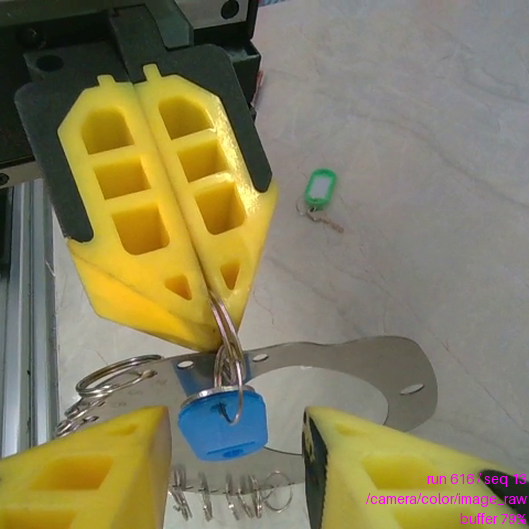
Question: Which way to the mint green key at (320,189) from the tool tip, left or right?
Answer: Right

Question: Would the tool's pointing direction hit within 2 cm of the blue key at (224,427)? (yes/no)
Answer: Yes

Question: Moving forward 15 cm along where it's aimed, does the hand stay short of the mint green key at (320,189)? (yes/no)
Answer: Yes

